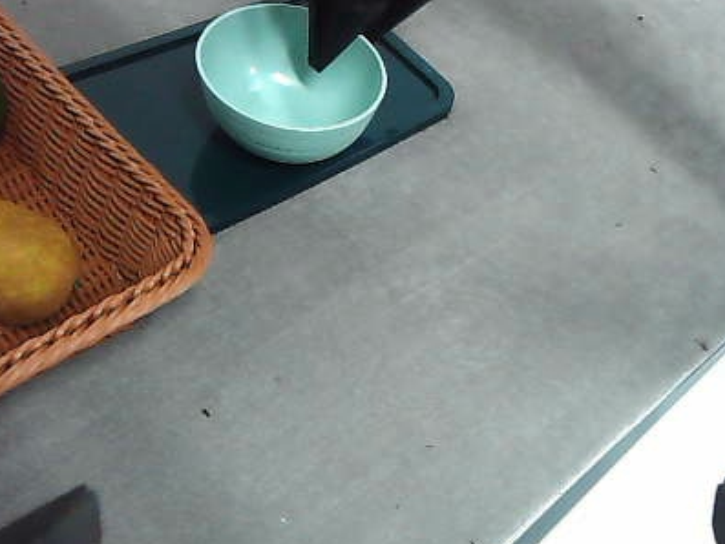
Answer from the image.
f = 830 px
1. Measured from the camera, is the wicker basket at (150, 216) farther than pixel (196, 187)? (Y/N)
N
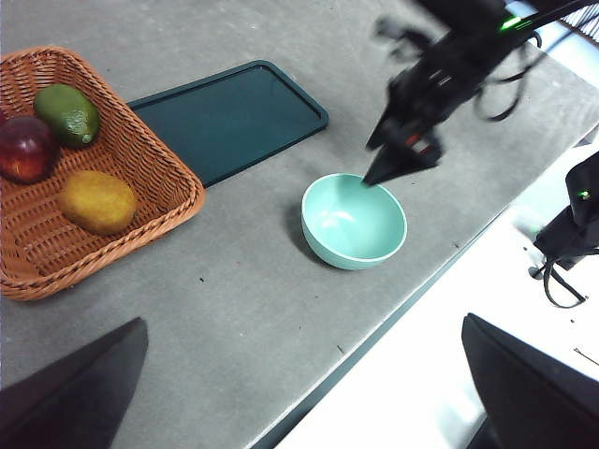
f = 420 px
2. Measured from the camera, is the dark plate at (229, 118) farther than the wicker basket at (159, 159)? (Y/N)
Y
